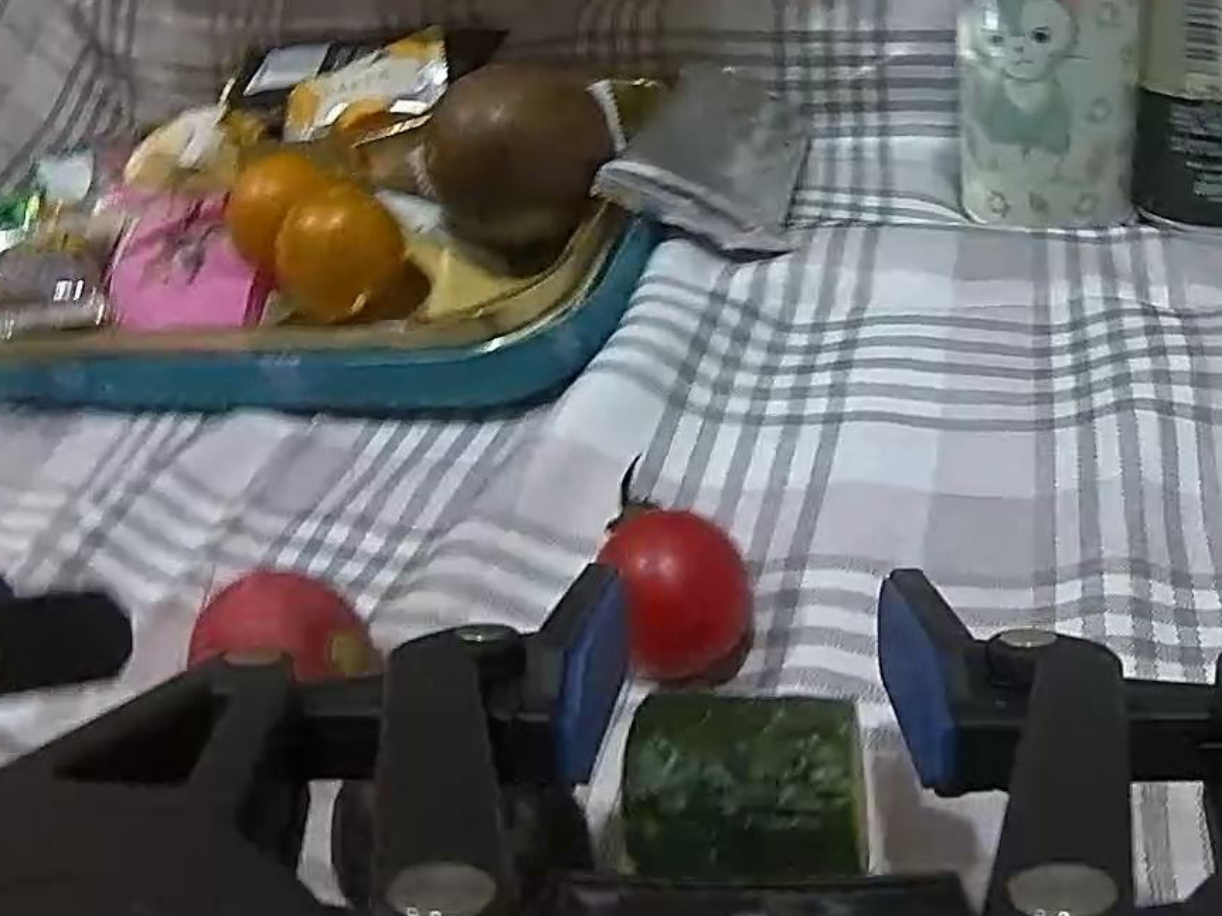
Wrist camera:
Suppose both were swapped for identical balls at the same spots. Which ball would appear larger, the cherry tomato at (271, 613) or the brown fruit at (514, 140)?
A) the brown fruit B) the cherry tomato
Answer:
B
Which way should I push the brown fruit at (514, 140) to get it closer to the cherry tomato at (271, 613): left or right, from the camera's view?
A) right B) left
Answer:
B
If the camera fired its flash, would the cherry tomato at (271, 613) catch more of that light than the brown fruit at (514, 140)?
A) no B) yes
Answer:
B
For someone standing opposite the camera and facing it, is the cherry tomato at (271, 613) to their right or left of the brown fruit at (514, 140)?
A) left B) right
Answer:
B
